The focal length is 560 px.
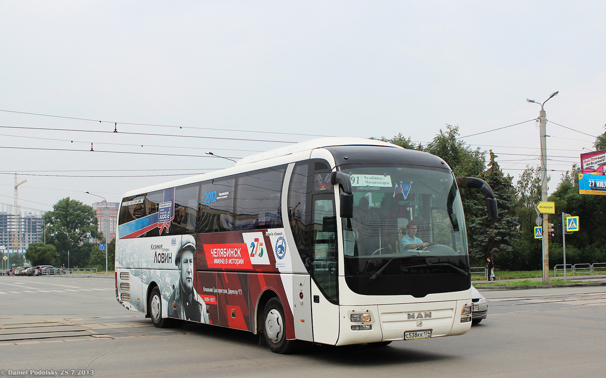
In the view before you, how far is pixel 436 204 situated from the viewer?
8648mm

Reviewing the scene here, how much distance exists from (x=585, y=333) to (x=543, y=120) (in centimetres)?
1853

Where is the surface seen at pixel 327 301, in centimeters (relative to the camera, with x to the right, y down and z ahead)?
(35, 160, 803)

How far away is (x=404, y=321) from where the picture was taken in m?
8.04

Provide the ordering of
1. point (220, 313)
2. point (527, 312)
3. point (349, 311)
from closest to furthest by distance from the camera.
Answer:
point (349, 311), point (220, 313), point (527, 312)

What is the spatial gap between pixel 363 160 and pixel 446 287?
7.42 ft

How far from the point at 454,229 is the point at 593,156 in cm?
2950

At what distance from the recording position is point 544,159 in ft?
90.1

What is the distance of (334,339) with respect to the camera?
7.86m

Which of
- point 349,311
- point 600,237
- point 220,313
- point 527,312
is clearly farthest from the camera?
point 600,237

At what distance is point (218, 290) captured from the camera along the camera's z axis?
1084 centimetres

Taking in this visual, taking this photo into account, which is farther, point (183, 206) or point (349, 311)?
point (183, 206)

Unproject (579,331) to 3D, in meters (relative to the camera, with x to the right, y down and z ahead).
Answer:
(5.67, 2.92, 11.55)

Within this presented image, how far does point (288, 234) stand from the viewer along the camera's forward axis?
8.97 metres

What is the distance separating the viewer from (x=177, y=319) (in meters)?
13.4

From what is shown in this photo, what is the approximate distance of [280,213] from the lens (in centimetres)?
926

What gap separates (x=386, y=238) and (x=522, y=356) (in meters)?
2.99

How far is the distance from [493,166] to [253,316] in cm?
4036

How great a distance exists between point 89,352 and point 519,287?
2321 centimetres

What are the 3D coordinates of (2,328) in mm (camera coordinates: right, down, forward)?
(-6970, 3230, 13086)

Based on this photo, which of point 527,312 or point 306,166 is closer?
point 306,166

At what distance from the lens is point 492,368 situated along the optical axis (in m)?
7.77

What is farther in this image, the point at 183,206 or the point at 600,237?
the point at 600,237
